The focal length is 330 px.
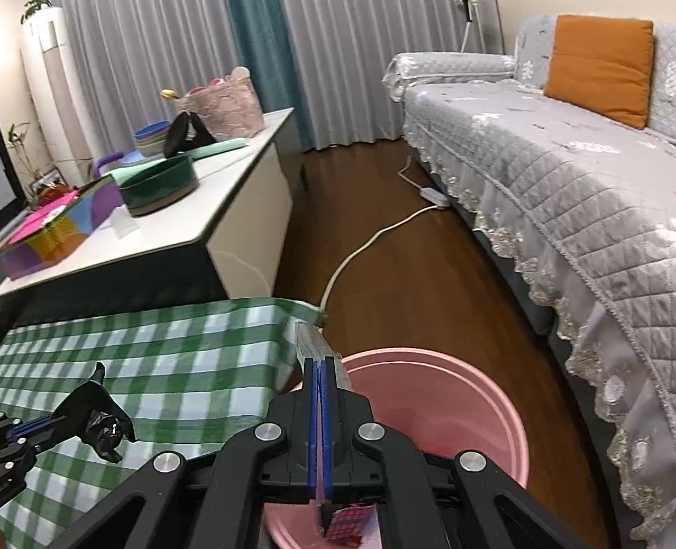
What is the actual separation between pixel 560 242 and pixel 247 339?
0.490 m

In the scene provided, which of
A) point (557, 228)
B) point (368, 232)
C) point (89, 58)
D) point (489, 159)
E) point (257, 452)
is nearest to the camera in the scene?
point (257, 452)

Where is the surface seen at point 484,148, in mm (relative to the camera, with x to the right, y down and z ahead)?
(349, -299, 675)

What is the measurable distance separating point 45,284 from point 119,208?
207 mm

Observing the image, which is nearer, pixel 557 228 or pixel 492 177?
pixel 557 228

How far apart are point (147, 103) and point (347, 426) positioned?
247.9 centimetres

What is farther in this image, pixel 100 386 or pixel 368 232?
pixel 368 232

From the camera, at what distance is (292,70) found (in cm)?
178.1

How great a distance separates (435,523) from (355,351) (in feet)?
2.197

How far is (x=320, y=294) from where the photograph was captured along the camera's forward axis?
2.907ft

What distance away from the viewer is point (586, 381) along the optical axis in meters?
0.383

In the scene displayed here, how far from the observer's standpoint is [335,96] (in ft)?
6.233

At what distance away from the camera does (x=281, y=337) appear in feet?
1.168

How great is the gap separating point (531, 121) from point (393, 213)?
664 millimetres

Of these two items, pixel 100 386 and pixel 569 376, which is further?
pixel 569 376

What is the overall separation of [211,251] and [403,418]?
32.4 centimetres

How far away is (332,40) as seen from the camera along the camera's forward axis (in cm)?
166.4

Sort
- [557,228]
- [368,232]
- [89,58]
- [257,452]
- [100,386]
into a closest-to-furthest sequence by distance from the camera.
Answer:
[257,452] → [100,386] → [557,228] → [368,232] → [89,58]

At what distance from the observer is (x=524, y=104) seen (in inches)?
30.13

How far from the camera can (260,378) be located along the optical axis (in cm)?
29.7

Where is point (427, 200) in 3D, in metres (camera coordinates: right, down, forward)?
(0.358, -0.296, 1.247)

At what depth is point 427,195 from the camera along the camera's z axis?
4.043 ft

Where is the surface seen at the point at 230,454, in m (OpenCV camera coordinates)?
(-0.025, 0.043, 0.066)
